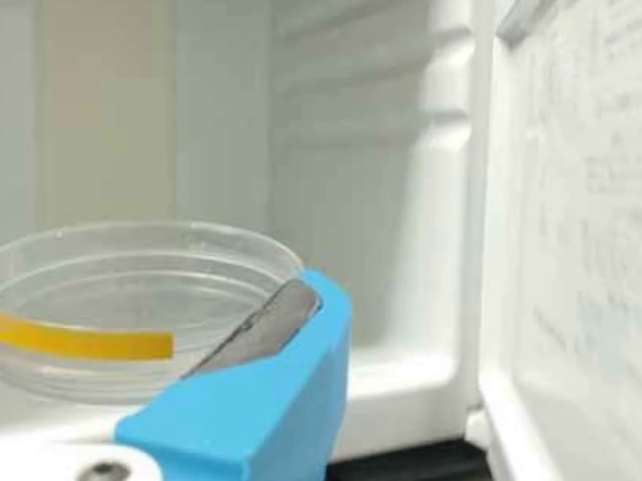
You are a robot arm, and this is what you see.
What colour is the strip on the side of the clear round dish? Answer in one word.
Yellow

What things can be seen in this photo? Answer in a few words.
Clear dish, gripper finger, white compartment, open door

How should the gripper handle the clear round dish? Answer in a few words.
Grip its sides gently, keep it level

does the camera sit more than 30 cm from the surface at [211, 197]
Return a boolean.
true

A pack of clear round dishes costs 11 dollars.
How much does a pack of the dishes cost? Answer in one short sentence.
A pack costs 11 dollars.

